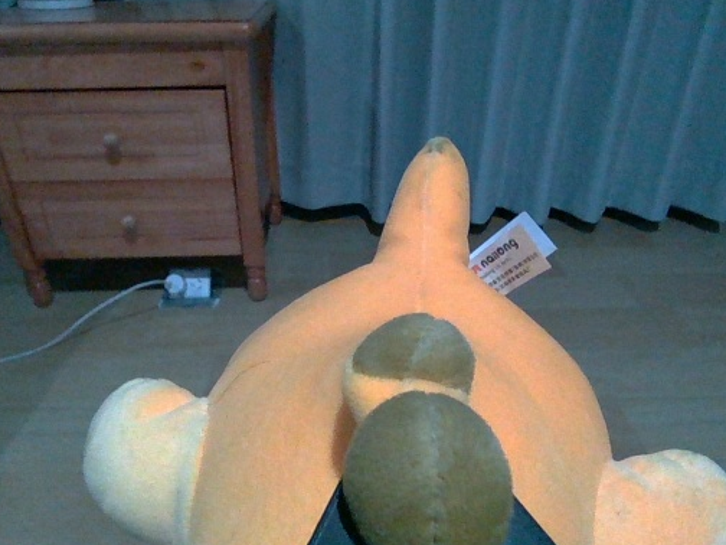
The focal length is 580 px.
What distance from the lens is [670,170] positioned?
1354 millimetres

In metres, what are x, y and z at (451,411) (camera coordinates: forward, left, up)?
(0.072, -0.011, -0.018)

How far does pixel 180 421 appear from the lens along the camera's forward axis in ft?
0.52

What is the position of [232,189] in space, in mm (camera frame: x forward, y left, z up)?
(1027, 233, 147)

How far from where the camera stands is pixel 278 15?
1.20 meters

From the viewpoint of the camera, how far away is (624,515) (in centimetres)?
14.0

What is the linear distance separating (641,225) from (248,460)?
1391 mm

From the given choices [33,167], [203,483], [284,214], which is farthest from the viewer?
[284,214]

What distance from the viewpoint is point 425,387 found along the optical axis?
0.09 metres

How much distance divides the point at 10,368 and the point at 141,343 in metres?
0.21

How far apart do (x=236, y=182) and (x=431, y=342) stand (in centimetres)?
97.1

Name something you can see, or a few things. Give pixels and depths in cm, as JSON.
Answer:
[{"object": "wood floor", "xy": [718, 361], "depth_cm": 93.8}, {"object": "orange plush toy", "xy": [316, 434], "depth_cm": 12.0}]

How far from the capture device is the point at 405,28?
3.965 feet

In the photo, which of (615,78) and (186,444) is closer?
(186,444)

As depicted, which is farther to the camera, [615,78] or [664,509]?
[615,78]

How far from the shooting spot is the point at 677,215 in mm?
1398

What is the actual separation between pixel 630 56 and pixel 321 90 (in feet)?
2.16

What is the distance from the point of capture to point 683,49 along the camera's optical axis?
1251 mm
